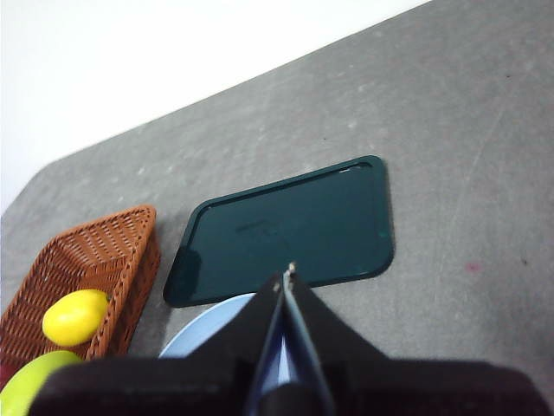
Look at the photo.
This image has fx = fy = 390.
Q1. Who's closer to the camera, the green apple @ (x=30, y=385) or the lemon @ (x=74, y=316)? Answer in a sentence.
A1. The green apple sits closer.

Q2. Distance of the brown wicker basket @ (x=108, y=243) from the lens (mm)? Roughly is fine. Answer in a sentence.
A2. That's 534 millimetres.

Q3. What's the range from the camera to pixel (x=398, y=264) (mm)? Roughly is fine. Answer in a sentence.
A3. Pixel (x=398, y=264) sits about 348 millimetres away.

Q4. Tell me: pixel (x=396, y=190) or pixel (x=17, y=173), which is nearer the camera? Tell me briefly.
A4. Going with pixel (x=396, y=190).

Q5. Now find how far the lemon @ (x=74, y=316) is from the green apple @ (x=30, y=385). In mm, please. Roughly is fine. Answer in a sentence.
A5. They're about 92 millimetres apart.

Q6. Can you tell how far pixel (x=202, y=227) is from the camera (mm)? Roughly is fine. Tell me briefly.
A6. Estimated at 509 millimetres.

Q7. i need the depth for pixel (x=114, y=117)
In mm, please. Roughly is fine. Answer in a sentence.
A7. Its depth is about 879 millimetres.

